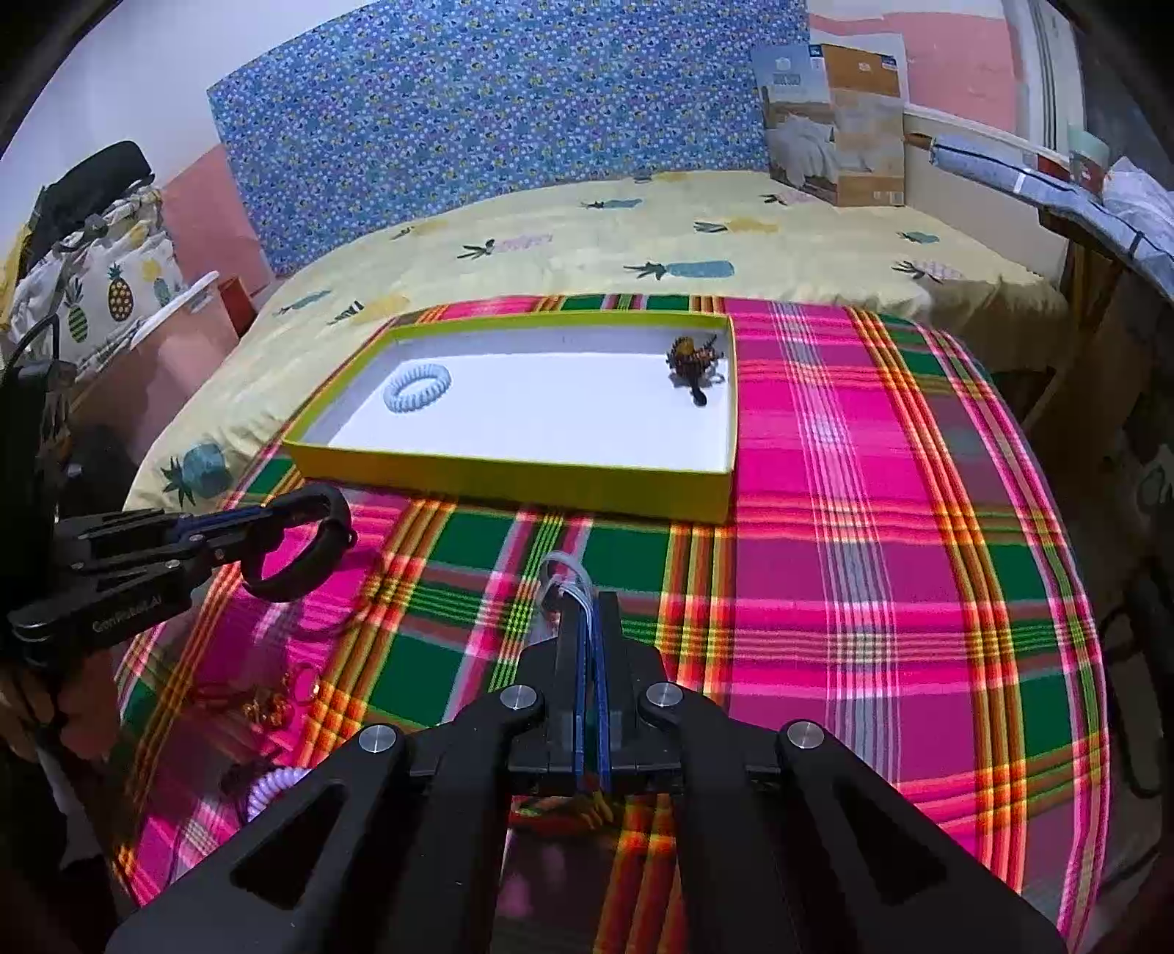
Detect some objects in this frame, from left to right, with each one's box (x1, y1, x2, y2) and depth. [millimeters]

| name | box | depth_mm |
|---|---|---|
| bed | [128, 172, 1073, 512] | 732 |
| purple spiral hair tie | [247, 768, 310, 822] | 124 |
| cardboard box | [284, 311, 737, 523] | 273 |
| light blue spiral hair tie | [383, 363, 451, 413] | 317 |
| brown hair clip | [666, 335, 724, 407] | 264 |

